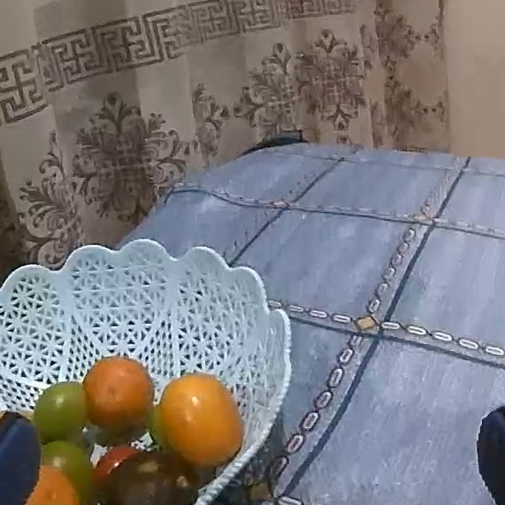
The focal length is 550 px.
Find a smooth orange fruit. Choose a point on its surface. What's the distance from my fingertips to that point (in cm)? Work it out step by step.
Where the fingertips would meet: at (262, 409), depth ~ 12.9 cm
Smooth orange fruit: at (118, 384), depth ~ 25.9 cm
Forward = object depth - fingertip depth = 25.9 - 12.9 = 13.0 cm
Right of the fingertips ~ -7.1 cm
Down from the fingertips ~ 2.5 cm
Straight-line distance = sqrt(forward**2 + right**2 + down**2) = sqrt(13.0**2 + (-7.1)**2 + 2.5**2) = 15.0 cm
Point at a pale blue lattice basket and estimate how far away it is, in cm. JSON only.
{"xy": [196, 311], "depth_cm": 31.4}
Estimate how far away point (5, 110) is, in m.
0.35
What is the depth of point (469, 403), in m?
0.26
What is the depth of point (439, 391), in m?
0.27
